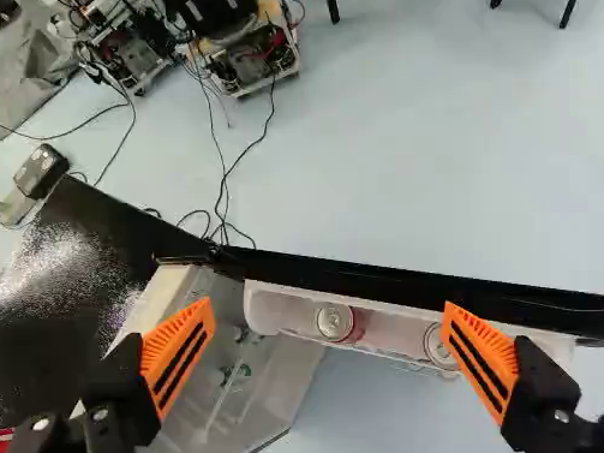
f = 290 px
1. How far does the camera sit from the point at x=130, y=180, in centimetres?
189.0 centimetres.
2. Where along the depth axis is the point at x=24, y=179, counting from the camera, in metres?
Approximately 2.172 metres.
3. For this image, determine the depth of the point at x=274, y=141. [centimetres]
Roughly 156.9 centimetres from the viewpoint.
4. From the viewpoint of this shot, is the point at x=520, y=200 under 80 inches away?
yep
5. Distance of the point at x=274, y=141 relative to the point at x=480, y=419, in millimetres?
It's about 1462 millimetres.
